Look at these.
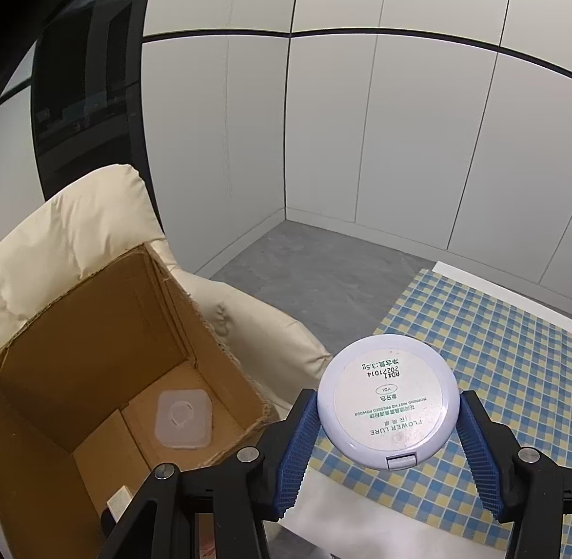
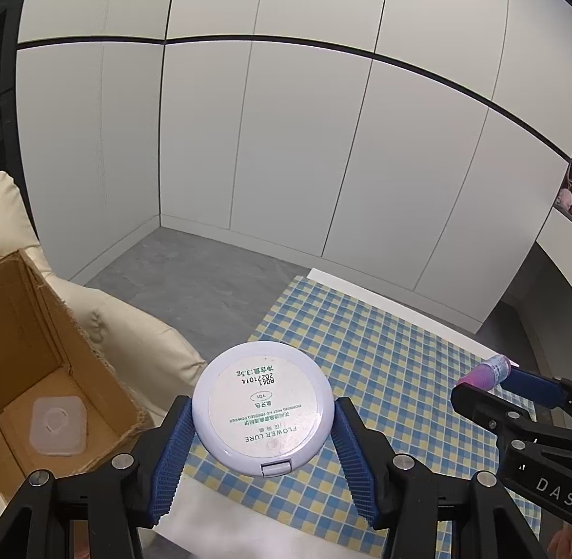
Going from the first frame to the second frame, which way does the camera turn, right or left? right
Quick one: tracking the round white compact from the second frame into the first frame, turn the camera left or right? right
